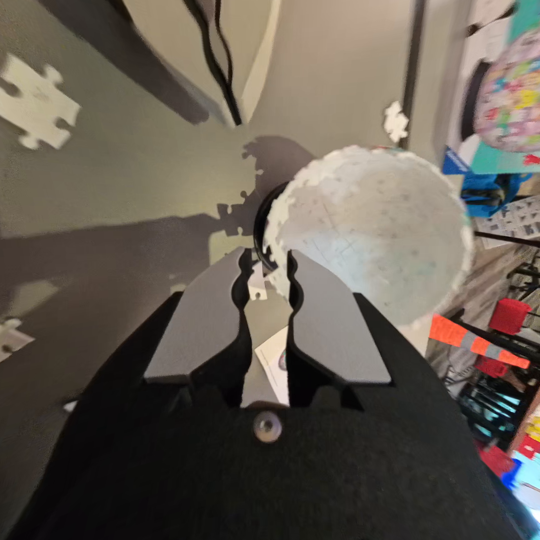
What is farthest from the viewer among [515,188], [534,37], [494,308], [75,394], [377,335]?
[494,308]

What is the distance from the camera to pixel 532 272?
2999 millimetres

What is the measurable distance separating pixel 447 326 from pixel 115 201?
1914 millimetres

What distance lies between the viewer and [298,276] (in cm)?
10.3

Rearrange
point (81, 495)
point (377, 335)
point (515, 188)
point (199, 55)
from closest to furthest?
point (81, 495), point (377, 335), point (199, 55), point (515, 188)

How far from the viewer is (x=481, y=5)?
24.5cm

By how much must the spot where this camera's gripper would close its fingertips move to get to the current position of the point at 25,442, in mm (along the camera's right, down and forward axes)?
(-168, 129, 13)

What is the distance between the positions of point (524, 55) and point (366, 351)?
0.370 metres

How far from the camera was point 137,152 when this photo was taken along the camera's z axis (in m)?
0.141

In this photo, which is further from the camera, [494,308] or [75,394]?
[494,308]

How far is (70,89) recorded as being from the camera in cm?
11.8

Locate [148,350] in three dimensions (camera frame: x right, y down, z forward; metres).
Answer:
(-0.037, 0.025, 0.069)

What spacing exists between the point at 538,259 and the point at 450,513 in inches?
209.89

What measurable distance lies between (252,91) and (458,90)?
1.059 ft

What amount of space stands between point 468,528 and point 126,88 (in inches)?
8.15

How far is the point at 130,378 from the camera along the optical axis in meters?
0.062

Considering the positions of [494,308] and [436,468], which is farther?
[494,308]

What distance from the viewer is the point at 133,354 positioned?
0.068 metres

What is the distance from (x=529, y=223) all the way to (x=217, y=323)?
2296 mm

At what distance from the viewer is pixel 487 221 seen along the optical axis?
1.691 m

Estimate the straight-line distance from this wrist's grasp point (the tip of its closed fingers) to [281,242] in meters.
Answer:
0.066

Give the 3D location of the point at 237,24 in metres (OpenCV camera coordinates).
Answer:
(-0.013, -0.098, 0.091)

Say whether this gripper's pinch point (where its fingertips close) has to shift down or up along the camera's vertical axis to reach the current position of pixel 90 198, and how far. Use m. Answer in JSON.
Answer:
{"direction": "up", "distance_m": 0.033}

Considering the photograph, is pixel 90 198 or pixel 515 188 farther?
pixel 515 188

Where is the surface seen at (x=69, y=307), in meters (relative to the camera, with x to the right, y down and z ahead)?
(-0.130, 0.024, 0.147)

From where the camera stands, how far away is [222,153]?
0.545ft

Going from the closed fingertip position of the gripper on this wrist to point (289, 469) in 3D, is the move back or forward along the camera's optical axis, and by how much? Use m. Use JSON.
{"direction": "back", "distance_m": 0.100}
